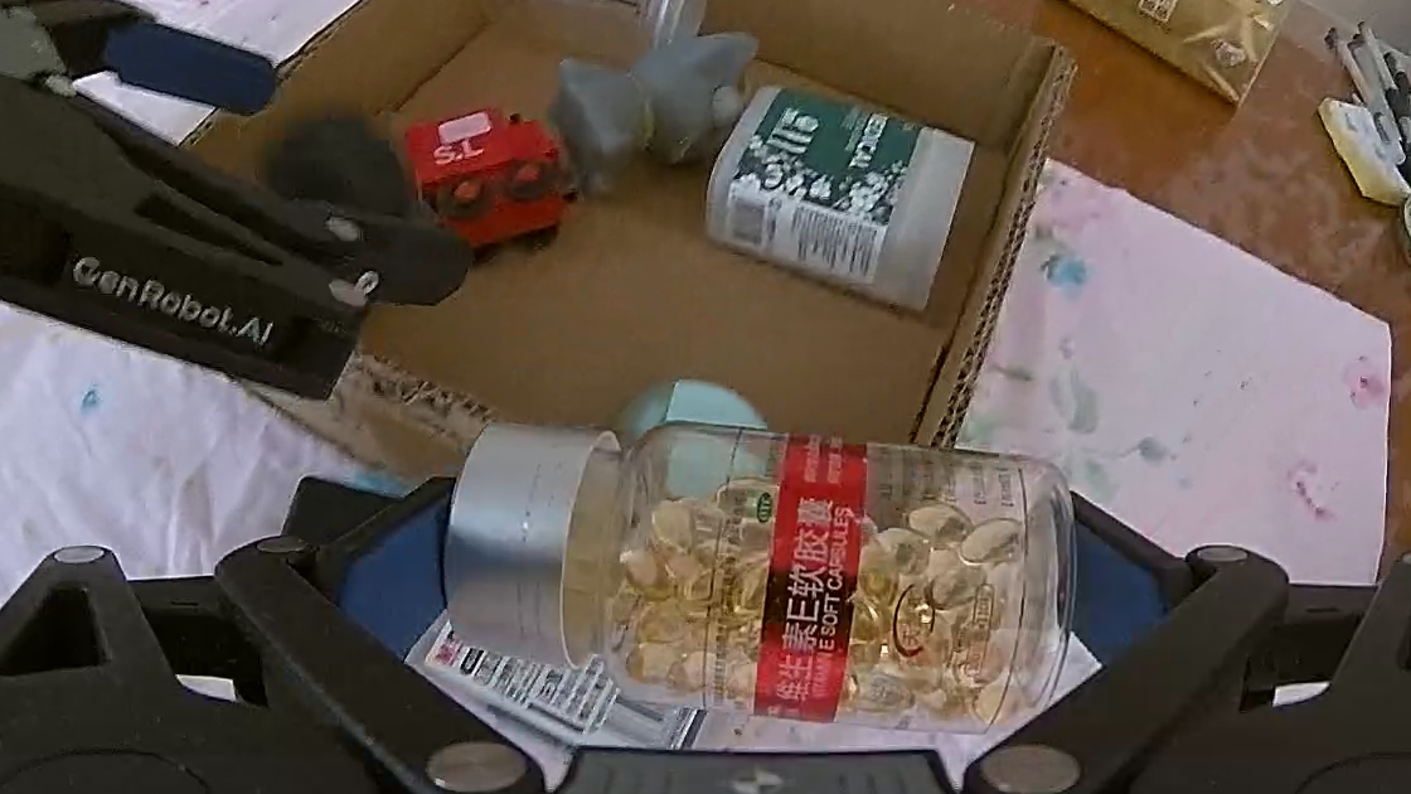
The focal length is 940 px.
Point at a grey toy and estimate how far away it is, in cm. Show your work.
Location: (672, 105)
Edge pixels: (557, 130), (742, 99)
Apparent size = √((742 - 557)² + (130 - 99)²) = 188 px
True size ≈ 6.9 cm
Depth = focal length · true size / apparent size = 940 · 6.9 / 188 = 34.5 cm
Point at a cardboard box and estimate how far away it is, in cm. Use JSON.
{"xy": [559, 332], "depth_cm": 31.5}
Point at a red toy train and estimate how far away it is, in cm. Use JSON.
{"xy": [496, 179], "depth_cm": 31.3}
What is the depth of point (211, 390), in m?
0.30
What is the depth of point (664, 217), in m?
0.35
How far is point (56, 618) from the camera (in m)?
0.07
